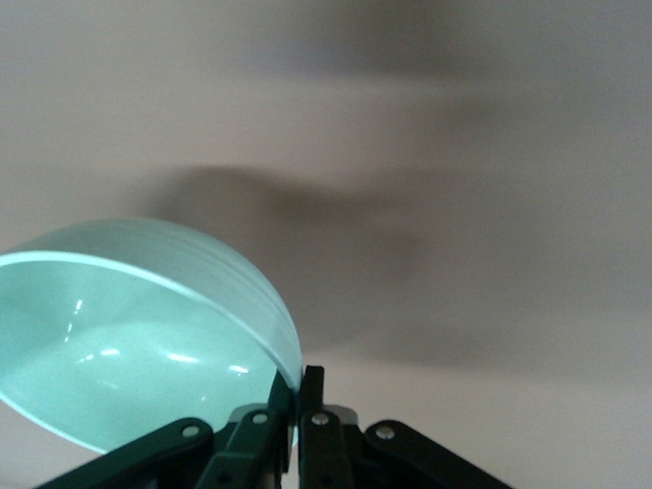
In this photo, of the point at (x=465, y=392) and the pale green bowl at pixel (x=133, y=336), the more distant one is the point at (x=465, y=392).
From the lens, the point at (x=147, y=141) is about 197 mm away.
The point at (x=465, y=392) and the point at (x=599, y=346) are 85 mm apart.
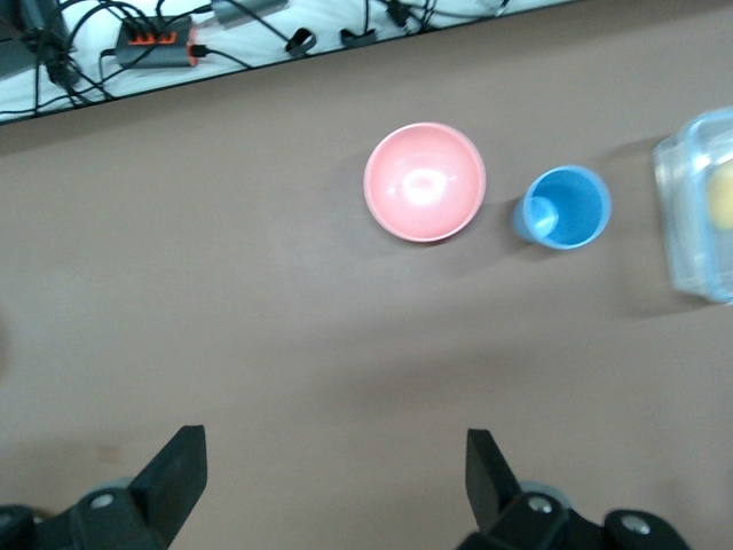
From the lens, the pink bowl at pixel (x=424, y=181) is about 548 mm away.
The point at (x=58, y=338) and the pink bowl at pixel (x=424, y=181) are 522 mm apart.
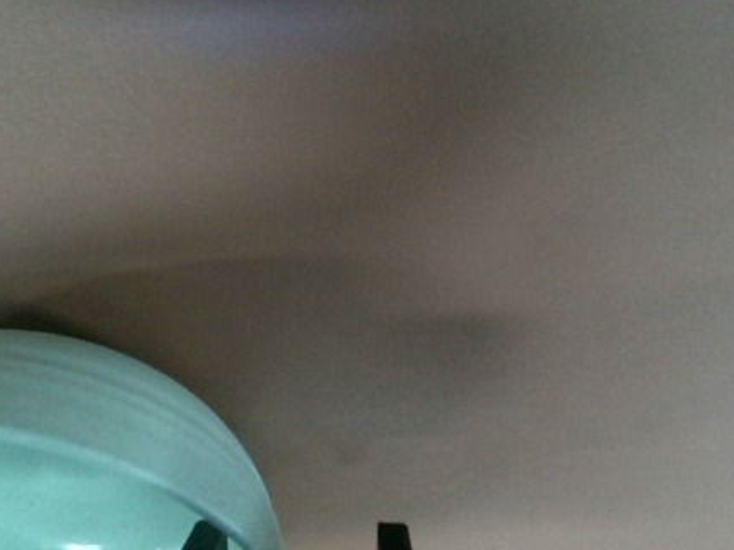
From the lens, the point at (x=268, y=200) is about 149 mm away.
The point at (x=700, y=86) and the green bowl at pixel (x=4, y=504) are 205 mm apart.
